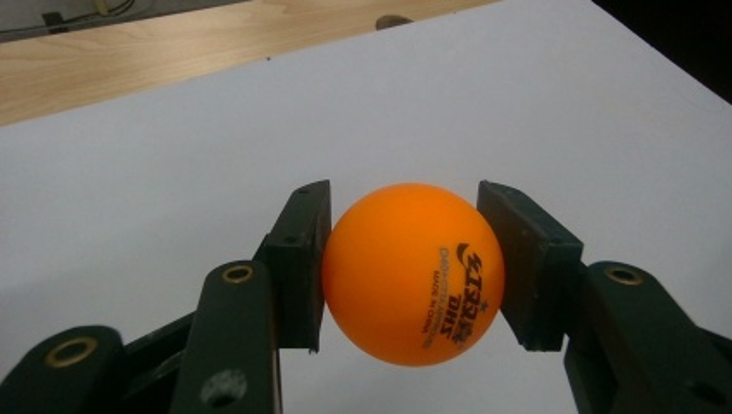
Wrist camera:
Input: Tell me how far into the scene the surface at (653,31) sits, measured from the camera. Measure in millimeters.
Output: 575 mm
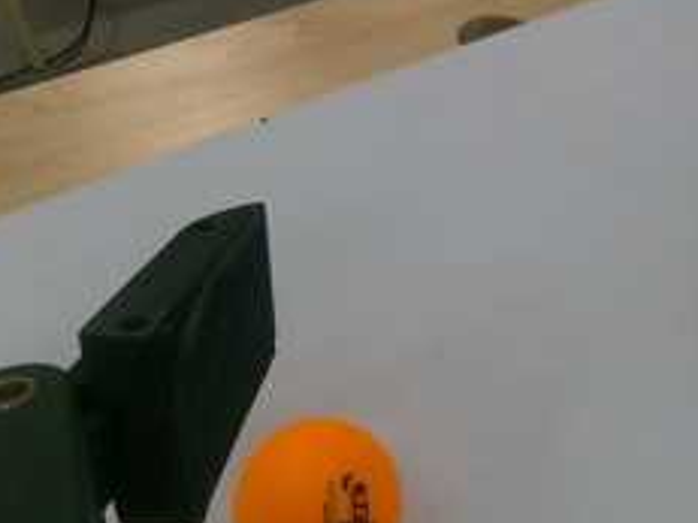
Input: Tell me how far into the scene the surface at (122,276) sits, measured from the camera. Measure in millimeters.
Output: 231 mm
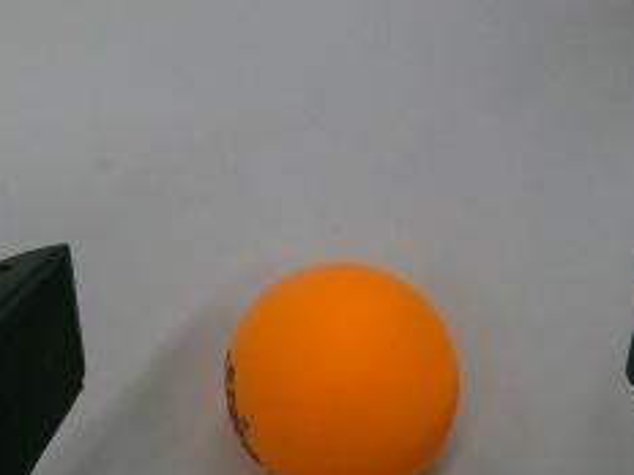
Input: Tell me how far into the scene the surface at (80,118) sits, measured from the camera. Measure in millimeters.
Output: 158 mm
